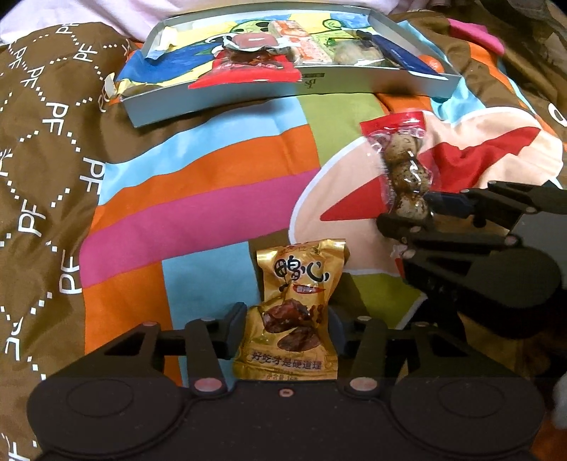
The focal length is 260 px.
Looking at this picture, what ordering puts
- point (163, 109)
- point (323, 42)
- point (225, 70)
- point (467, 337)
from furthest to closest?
point (323, 42), point (163, 109), point (225, 70), point (467, 337)

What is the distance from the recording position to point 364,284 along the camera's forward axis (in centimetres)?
17.1

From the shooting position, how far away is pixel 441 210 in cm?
17.6

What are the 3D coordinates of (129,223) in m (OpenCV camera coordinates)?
(-0.115, -0.015, 0.170)

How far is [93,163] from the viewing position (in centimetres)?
19.0

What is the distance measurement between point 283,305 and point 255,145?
0.13 meters

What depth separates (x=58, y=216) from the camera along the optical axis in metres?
0.16

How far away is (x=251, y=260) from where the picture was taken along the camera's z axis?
17.9 centimetres

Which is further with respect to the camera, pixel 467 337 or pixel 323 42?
pixel 323 42

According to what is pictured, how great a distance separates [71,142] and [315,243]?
231 mm

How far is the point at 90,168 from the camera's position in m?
0.19

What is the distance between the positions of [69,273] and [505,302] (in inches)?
10.24

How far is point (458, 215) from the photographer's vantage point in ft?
0.55

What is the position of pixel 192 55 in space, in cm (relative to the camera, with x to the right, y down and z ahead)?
(-11.9, -24.0, 25.8)

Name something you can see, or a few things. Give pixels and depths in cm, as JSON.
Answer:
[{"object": "shallow grey tray", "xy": [319, 90], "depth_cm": 21.5}, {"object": "soft striped bedspread", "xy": [198, 184], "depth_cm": 18.5}, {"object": "egg packet", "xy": [400, 160], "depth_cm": 19.6}, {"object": "gold snack packet", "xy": [298, 284], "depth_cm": 16.0}]

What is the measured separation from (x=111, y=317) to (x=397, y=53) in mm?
341

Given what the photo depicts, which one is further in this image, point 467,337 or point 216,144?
point 216,144

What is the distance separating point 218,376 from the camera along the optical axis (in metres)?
0.06
